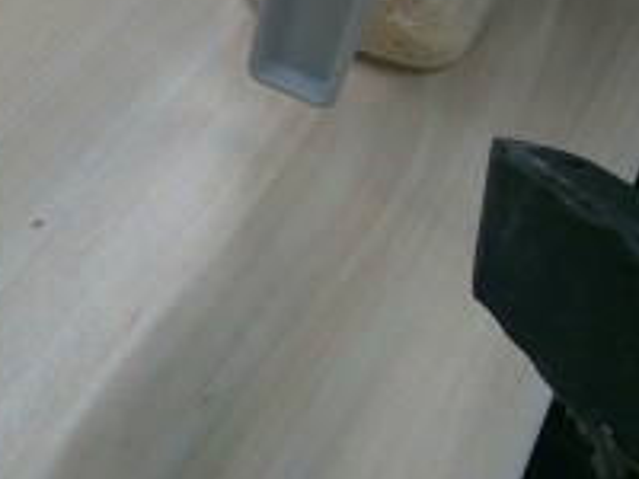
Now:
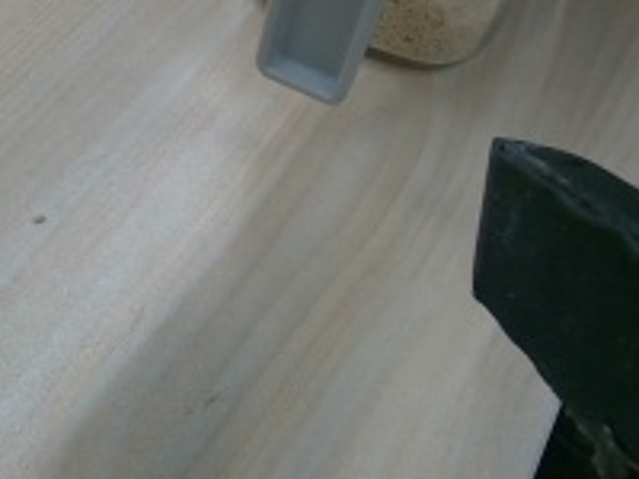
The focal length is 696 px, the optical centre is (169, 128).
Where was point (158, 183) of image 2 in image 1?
[153, 187]
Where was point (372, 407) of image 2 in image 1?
[364, 405]
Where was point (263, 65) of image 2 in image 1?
[255, 70]
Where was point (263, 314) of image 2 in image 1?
[257, 314]
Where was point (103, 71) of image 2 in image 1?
[100, 77]
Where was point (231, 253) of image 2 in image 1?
[225, 255]
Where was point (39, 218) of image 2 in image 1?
[38, 222]
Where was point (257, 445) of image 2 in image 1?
[251, 443]
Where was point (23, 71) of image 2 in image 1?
[21, 78]
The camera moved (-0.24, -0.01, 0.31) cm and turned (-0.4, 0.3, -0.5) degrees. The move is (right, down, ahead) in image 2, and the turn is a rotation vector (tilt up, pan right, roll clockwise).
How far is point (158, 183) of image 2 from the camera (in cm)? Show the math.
In image 1: (153, 187)
Lens distortion: small
With the camera's turn undone = (153, 187) rotated by (0.4, -0.3, 0.5) degrees = (149, 182)
Shift in x = 149 - 158 = -9 px, too small to triangulate
Depth ≈ 17.2 cm
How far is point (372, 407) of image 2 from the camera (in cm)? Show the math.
In image 1: (364, 405)
Lens distortion: small
With the camera's turn undone = (364, 405) rotated by (0.4, -0.3, 0.5) degrees = (357, 401)
Shift in x = 357 - 372 = -15 px
Pixels from centre = 357 - 169 = 188 px
Depth = (focal length · move right - pixels from centre · move ahead) / shift = (696 · (-0.24) - 188 · 0.31) / (-15) = (-167.04 - 58.28) / (-15) = -225.32 / (-15) = 15.0 cm
